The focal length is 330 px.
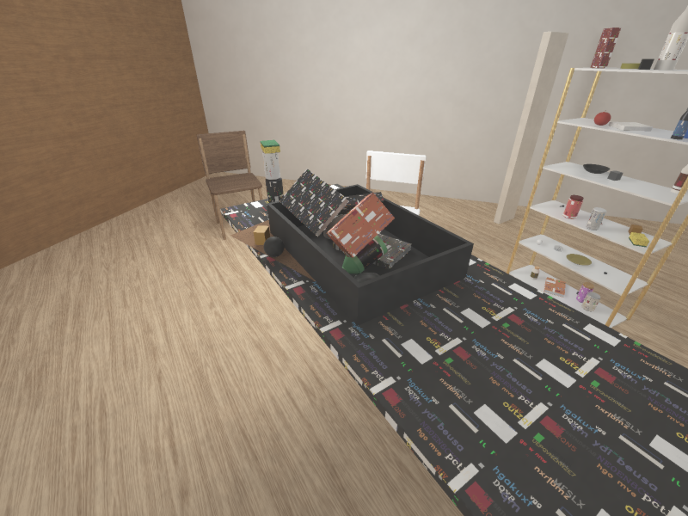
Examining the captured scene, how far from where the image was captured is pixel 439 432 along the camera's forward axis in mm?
597

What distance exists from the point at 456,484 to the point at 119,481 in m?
1.431

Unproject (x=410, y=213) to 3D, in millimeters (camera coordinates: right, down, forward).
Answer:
(228, -152, 1126)

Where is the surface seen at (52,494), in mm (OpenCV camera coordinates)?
(-1125, 912, 1271)

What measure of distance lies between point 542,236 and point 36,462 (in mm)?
3137

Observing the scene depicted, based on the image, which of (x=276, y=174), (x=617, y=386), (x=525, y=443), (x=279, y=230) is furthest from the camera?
(x=276, y=174)

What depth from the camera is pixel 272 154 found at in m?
1.394

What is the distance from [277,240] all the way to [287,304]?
1.228m

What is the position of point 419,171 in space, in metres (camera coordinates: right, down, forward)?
(0.531, -0.610, 2.324)

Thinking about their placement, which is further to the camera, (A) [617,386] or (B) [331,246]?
(B) [331,246]

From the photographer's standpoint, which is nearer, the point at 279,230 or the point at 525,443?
the point at 525,443

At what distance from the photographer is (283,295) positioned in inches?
91.31

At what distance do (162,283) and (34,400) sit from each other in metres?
0.986

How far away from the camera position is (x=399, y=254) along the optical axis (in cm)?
107.9

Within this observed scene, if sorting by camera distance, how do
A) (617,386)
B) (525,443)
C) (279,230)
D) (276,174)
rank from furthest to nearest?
(276,174) > (279,230) > (617,386) > (525,443)

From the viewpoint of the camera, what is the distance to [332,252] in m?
1.133

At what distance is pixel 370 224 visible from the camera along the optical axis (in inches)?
35.55

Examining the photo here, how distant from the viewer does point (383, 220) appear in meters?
0.910

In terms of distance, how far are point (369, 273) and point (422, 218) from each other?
273mm

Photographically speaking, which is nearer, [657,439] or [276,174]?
[657,439]

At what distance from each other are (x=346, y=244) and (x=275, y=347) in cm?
122.8

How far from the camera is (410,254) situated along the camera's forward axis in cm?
111.9

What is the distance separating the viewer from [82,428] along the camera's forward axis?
1493mm
